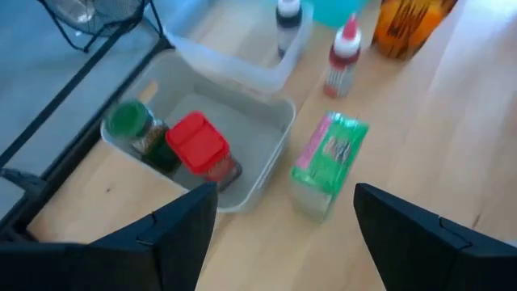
Seen from the gripper's frame, the fingertips reach the red-capped bottle at (345, 49) by moving 0.08 m right, 0.06 m up and 0.21 m forward.
Along where the gripper points, the separation between its tips and the red-lidded jar at (199, 145) is 0.15 m.
The estimated depth of the green-lidded jar at (133, 125) from the camera is 0.25 m.
